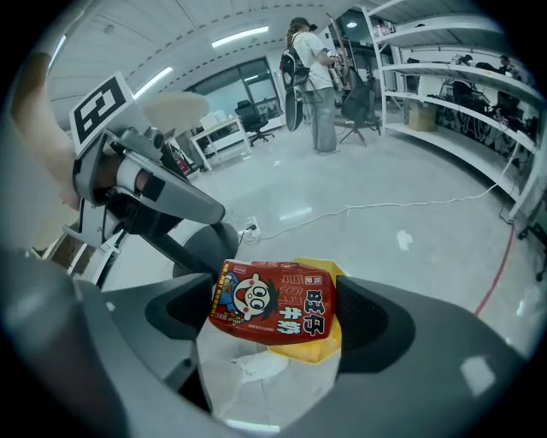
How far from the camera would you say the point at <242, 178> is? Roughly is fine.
1.6 m.
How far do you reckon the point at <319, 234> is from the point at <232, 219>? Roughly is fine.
0.7 m.
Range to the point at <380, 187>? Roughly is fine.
0.7 m.
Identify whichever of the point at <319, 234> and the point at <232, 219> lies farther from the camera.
The point at <232, 219>.
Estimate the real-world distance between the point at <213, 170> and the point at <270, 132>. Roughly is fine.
2.5 m.
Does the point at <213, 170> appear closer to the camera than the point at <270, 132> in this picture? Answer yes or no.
Yes.
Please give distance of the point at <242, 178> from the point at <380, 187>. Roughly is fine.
1.4 m.
